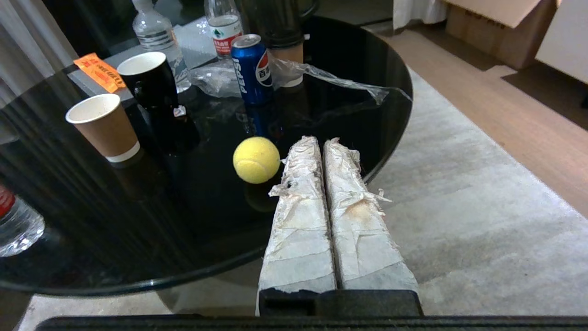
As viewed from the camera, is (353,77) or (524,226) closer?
(353,77)

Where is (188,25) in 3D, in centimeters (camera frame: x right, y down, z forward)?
(-34.4, -45.7, 95.2)

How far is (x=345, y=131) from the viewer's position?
48.5 cm

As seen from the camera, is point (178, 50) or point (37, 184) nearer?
point (37, 184)

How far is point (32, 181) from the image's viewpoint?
0.491 metres

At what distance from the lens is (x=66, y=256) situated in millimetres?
373

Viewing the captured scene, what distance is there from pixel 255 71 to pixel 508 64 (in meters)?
1.371

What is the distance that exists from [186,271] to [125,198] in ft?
0.580

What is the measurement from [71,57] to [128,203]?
1.383 m

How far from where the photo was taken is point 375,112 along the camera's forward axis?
20.15 inches

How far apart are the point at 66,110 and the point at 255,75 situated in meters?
0.455

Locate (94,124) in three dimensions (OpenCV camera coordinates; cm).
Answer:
(-29.8, -6.4, 43.7)

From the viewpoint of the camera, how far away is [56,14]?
54.54 inches

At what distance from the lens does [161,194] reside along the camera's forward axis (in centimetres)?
43.2

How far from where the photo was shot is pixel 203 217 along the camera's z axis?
392 millimetres

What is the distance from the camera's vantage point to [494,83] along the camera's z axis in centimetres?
127.1

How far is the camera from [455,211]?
2.759 ft

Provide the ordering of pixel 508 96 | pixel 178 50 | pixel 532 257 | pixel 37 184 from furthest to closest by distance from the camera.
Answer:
1. pixel 508 96
2. pixel 532 257
3. pixel 178 50
4. pixel 37 184

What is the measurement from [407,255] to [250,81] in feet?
1.927

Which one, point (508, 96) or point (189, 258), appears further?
point (508, 96)

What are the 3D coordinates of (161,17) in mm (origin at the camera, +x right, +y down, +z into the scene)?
(-255, -286, 561)

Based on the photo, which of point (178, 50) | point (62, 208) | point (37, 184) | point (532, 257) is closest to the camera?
point (62, 208)

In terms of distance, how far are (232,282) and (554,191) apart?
0.959 m
